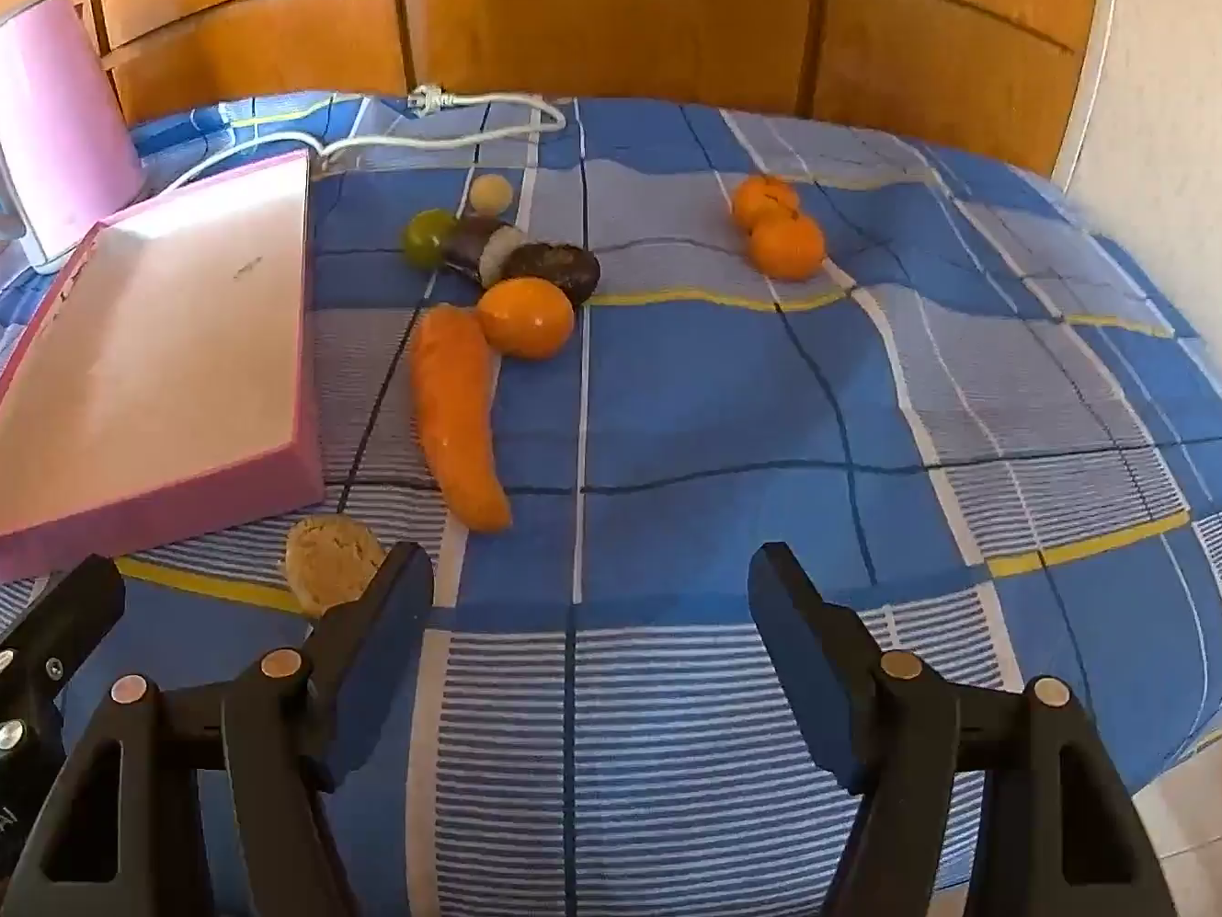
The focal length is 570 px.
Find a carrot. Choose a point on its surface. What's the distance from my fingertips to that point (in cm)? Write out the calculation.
Where the fingertips would meet: pixel (593, 550), depth ≈ 12.9 cm
Carrot: pixel (451, 349), depth ≈ 20.3 cm
Ahead = object depth - fingertip depth = 20.3 - 12.9 = 7.4 cm
Right of the fingertips ≈ -5.2 cm
Down from the fingertips ≈ -5.3 cm
Straight-line distance = √(ahead² + right² + down²) = √(7.4² + (-5.2)² + (-5.3)²) = 10.5 cm
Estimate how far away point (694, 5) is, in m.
0.423
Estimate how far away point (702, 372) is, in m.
0.229
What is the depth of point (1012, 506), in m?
0.173
